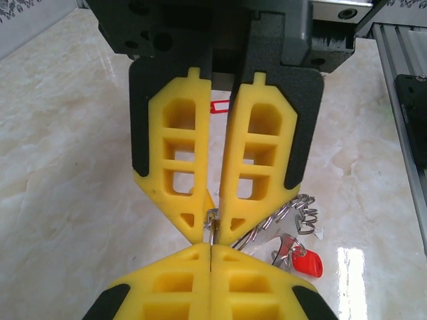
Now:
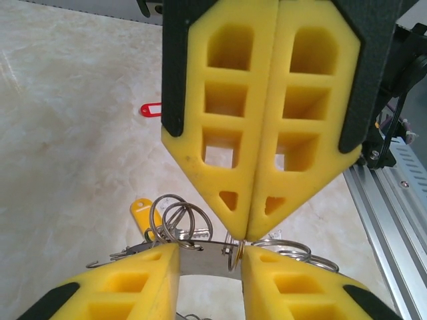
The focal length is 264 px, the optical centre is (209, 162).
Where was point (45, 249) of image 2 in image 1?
[125, 216]
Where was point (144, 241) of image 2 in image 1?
hidden
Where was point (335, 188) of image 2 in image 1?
[394, 192]
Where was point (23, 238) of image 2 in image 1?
[111, 206]
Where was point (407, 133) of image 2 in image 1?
out of view
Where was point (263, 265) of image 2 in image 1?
on the gripper
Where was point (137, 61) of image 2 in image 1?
hidden
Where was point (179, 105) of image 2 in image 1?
moved
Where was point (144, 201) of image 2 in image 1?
hidden
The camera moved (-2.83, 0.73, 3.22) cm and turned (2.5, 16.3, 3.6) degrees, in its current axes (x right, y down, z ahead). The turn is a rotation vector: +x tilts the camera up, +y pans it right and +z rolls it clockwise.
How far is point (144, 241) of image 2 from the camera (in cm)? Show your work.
Same point in image 1: hidden, so can't triangulate
Estimated depth: about 23.6 cm
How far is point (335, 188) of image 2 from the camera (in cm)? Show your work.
Same point in image 1: (394, 192)
Lens distortion: small
Without the rotation = (394, 192) rotated by (-2.5, -16.3, -3.6) degrees = (301, 191)
Parallax in x = 301 - 335 = -34 px
Pixels from centre = 301 - 209 = 92 px
Depth = (focal length * move right - pixels from centre * move ahead) / parallax = (264 * (-2.83) - 92 * 3.22) / (-34) = (-747.12 - 296.24) / (-34) = -1043.36 / (-34) = 30.7 cm
